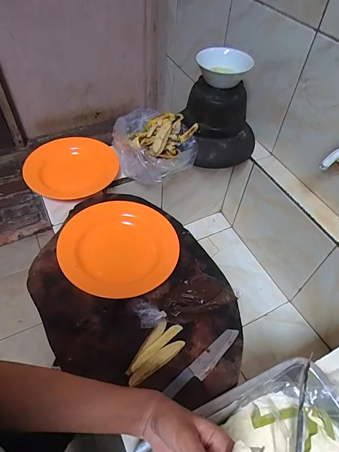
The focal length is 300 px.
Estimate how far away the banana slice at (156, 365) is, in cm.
44.8
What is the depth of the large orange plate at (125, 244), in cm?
55.6
